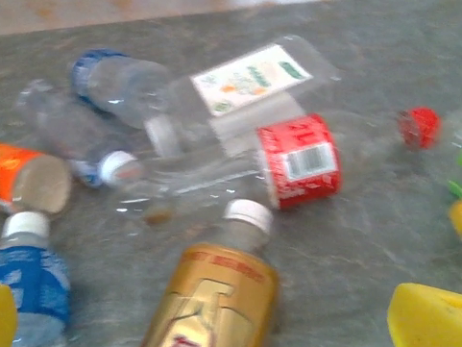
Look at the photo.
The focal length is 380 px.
### Moving the red-labelled bottle at (299, 159) toward the gold-labelled bottle at (211, 318): is that a move to the left or to the right in this view?
Left.

### Toward the white label at (250, 77): does the gold-labelled bottle at (211, 318) go closer to the camera or farther from the camera?
Farther.

### With respect to the image's vertical axis, is the white label at (250, 77) displaced down or up from the red-labelled bottle at (299, 159)?
Up.

### is the robot hand on the right or left of the white label at (250, 77) in this shot?
Left.

### Should the gripper move down or up in the image if it needs to back off from the gold-labelled bottle at (211, 318)?
Up.

